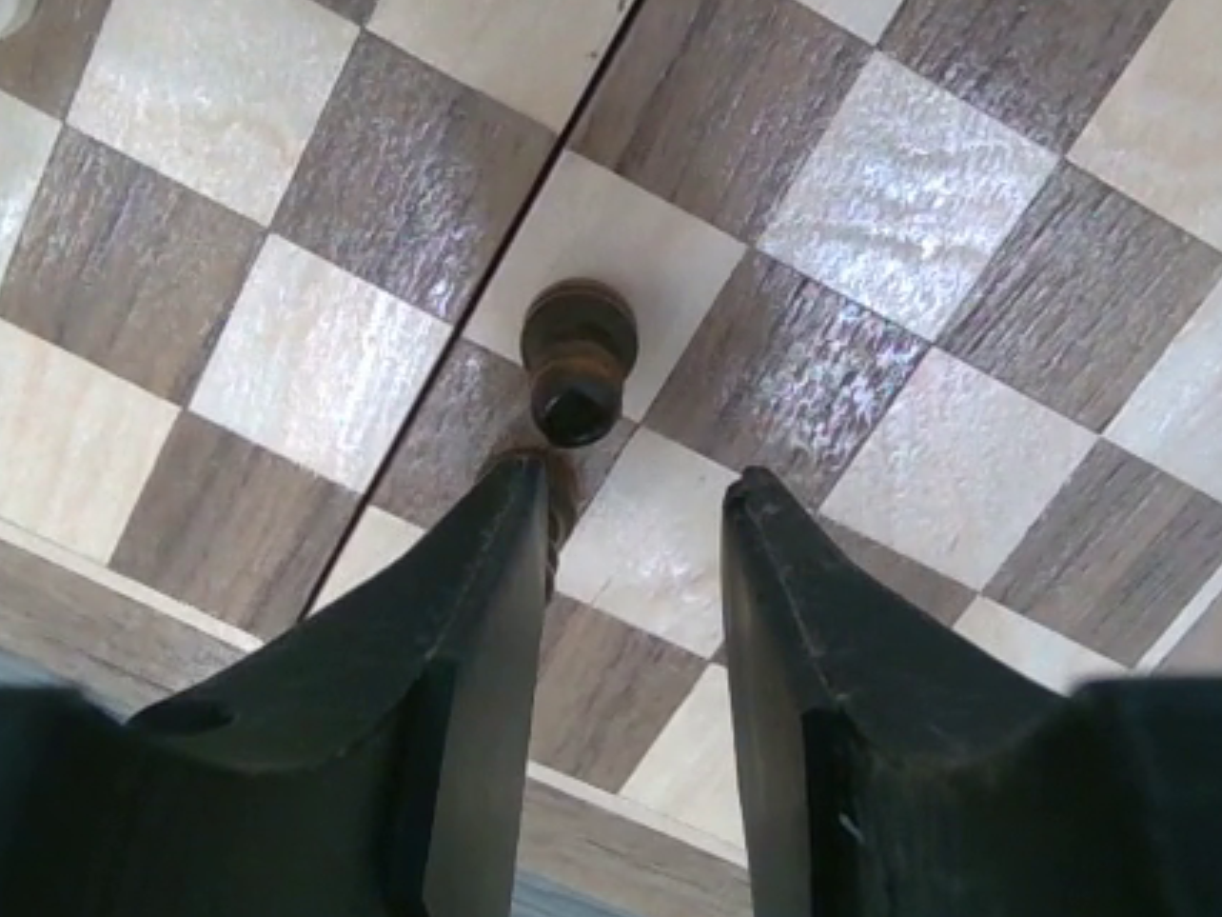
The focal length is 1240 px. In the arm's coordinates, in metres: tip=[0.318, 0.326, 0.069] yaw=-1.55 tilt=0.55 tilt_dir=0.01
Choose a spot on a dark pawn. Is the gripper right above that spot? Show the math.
Dark pawn: at (578, 358)
Spot straight below the gripper: (627, 403)
Offset right in the picture ~ -0.006 m
Offset up in the picture ~ 0.013 m
Picture right, in the arm's axes = (cos(yaw), sin(yaw)) = (cos(-1.55), sin(-1.55)) = (0.021, -1.000)
Picture up, in the arm's axes = (-sin(yaw), cos(yaw)) = (1.000, 0.021)
Move = offset right * picture right + offset up * picture up = -0.006 * (0.021, -1.000) + 0.013 * (1.000, 0.021) = (0.013, 0.006) m
Target = tip + move = (0.318, 0.326) + (0.013, 0.006) = (0.331, 0.332) m
Length of the move = sqrt(0.013**2 + 0.006**2) = 0.014 m
Lined up (within 0.02 m)? 0.014 < 0.02, so yes
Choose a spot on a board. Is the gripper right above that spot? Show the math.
Board: at (943, 187)
Spot straight below the gripper: (627, 403)
Offset right in the picture ~ 0.043 m
Offset up in the picture ~ 0.031 m
Picture right, in the arm's axes = (cos(yaw), sin(yaw)) = (cos(-1.55), sin(-1.55)) = (0.021, -1.000)
Picture up, in the arm's axes = (-sin(yaw), cos(yaw)) = (1.000, 0.021)
Move = offset right * picture right + offset up * picture up = 0.043 * (0.021, -1.000) + 0.031 * (1.000, 0.021) = (0.032, -0.042) m
Target = tip + move = (0.318, 0.326) + (0.032, -0.042) = (0.350, 0.284) m
Length of the move = sqrt(0.032**2 + (-0.042)**2) = 0.053 m
Lined up (within 0.02 m)? 0.053 >= 0.02, so no
